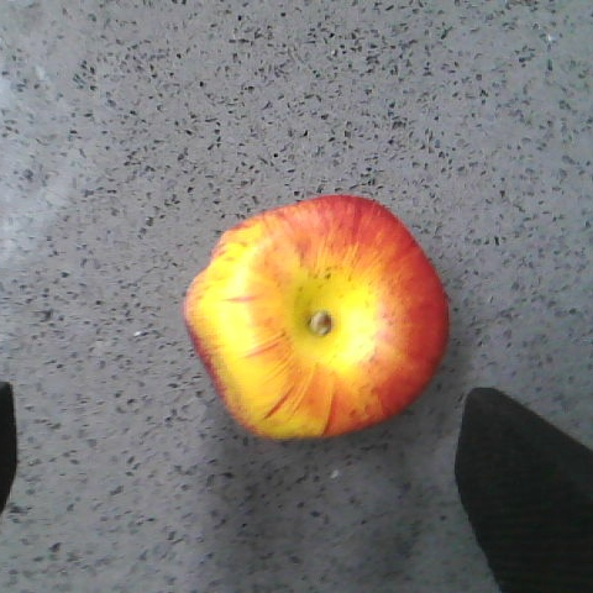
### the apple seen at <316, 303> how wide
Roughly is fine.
7cm.

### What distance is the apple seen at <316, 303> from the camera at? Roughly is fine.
16cm.

